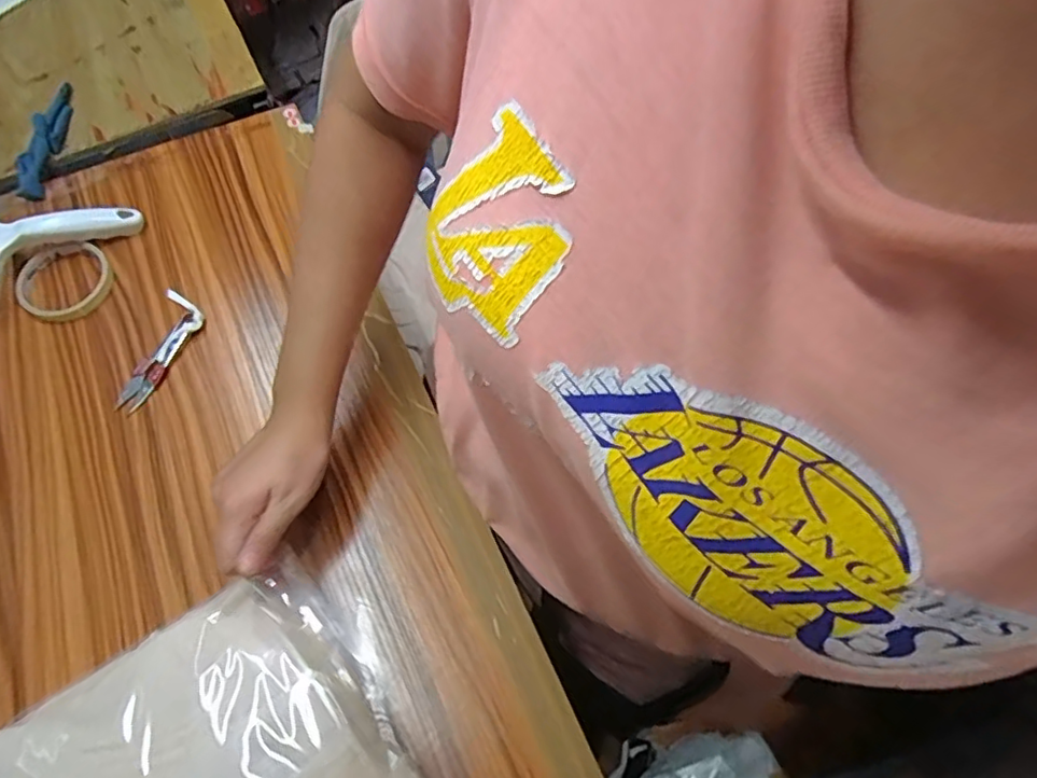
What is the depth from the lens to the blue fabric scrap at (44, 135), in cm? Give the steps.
Edge pixels: (67, 83), (24, 199)
Physical span parallel to the image plane ≈ 13.0 cm
Span in pixels = sqrt((67 - 24)^2 + (199 - 83)^2) = 124 px
Focal length ≈ 620 px
Depth = focal length * physical span / span in pixels = 620 * 13.0 / 124 = 65.0 cm
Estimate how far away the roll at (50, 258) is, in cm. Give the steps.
Edge pixels: (14, 282), (114, 282)
Physical span parallel to the image plane ≈ 9.3 cm
Span in pixels = 114 - 14 = 100 px
Depth = focal length * physical span / span in pixels = 620 * 9.3 / 100 = 57.7 cm
